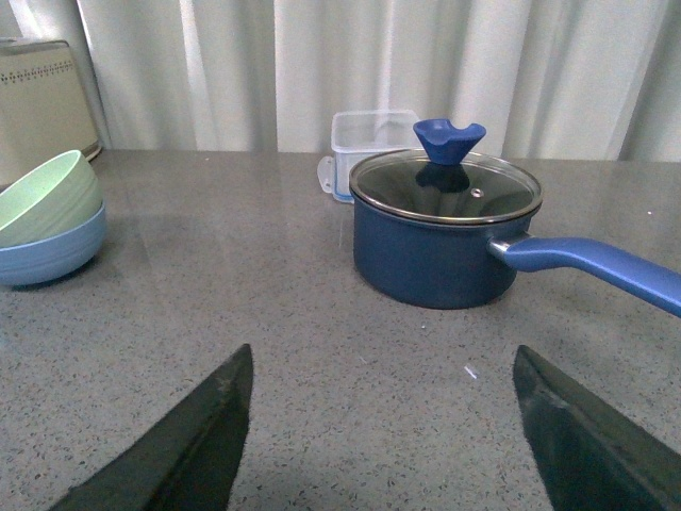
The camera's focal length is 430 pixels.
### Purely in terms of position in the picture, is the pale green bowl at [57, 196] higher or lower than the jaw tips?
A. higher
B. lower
A

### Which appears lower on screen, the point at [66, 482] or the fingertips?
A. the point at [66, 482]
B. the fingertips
A

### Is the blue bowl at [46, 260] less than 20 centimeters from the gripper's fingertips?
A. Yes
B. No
B

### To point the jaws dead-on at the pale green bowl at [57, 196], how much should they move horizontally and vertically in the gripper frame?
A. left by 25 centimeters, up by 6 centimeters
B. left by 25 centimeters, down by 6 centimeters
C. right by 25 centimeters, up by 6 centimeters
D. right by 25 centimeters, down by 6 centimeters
B

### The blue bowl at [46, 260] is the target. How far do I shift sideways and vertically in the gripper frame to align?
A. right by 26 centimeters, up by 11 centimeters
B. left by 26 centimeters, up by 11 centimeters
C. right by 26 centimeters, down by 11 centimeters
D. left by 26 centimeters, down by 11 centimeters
D

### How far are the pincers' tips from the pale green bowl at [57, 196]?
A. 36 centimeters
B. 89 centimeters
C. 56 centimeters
A

